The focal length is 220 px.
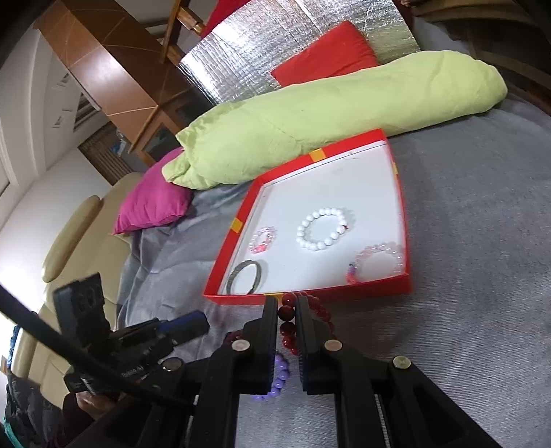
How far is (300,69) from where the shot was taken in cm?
73.9

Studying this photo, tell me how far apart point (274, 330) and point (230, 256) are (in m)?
0.28

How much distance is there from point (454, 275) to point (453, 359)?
7.1 centimetres

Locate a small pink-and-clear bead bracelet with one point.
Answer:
(263, 240)

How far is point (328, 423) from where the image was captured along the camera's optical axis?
0.390 feet

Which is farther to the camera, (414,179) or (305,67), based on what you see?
(305,67)

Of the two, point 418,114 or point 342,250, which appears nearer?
point 342,250

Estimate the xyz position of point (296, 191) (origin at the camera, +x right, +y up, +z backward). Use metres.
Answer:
(0.035, 0.056, -0.374)

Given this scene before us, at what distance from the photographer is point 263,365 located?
68 mm

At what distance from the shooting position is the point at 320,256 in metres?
0.24

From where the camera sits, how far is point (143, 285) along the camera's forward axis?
63.9 centimetres

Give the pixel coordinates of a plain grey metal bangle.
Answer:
(247,278)

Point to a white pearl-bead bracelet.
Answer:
(325, 229)

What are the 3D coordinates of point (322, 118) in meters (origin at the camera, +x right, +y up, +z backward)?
(0.079, 0.183, -0.347)

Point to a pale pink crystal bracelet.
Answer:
(377, 261)

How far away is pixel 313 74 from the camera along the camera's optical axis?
2.355 feet

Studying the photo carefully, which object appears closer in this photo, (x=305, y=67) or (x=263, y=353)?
(x=263, y=353)

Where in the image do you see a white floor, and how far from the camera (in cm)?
[370, 200], 25.4 cm

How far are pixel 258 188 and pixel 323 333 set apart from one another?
39.0 centimetres

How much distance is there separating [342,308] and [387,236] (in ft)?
0.28

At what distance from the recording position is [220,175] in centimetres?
52.9

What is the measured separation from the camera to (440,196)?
0.647 feet
